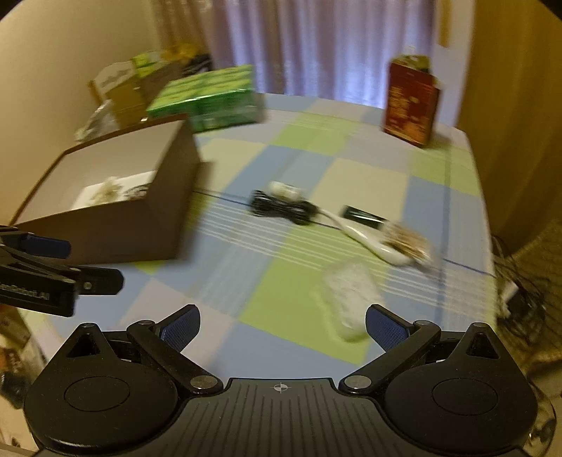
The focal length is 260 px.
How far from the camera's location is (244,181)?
1.467ft

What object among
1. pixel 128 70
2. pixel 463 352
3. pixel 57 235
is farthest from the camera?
pixel 128 70

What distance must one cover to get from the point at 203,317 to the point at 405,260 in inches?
10.12

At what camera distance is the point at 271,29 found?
112.7 centimetres

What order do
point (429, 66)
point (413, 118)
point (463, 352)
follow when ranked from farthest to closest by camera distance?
1. point (413, 118)
2. point (429, 66)
3. point (463, 352)

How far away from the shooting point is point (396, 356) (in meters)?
0.067

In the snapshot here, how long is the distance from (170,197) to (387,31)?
4.568 feet

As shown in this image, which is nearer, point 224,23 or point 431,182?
point 431,182

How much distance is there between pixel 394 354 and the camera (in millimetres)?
68

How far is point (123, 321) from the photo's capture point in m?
0.293

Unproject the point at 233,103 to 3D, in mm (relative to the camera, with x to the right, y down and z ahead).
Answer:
(-104, -317, 534)

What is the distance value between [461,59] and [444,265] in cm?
60.4

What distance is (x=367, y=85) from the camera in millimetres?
1258

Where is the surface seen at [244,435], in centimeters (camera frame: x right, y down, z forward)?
(-0.7, 3.7, 4.1)

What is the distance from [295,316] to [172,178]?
0.251 m

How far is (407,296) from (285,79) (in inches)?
60.12

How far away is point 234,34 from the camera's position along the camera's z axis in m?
1.228

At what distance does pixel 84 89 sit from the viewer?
1174 mm

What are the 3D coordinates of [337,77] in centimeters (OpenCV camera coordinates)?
(34.7, -99.2, 131.9)

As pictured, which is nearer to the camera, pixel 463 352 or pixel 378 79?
pixel 463 352

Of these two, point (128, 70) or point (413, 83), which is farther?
point (128, 70)

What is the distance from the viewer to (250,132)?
55.8 centimetres

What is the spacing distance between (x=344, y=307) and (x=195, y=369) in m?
0.225
